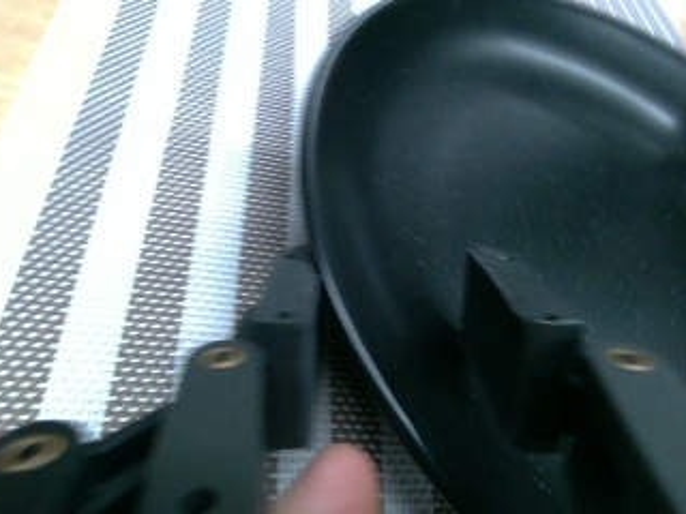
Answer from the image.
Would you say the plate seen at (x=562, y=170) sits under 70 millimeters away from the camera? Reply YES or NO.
NO.
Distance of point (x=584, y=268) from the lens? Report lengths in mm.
139
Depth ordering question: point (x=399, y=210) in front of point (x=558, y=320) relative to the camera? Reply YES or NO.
NO.
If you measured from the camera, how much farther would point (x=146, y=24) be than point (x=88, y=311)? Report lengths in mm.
46
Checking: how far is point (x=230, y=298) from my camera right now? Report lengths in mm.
111
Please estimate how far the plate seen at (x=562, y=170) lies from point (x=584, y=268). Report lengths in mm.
46
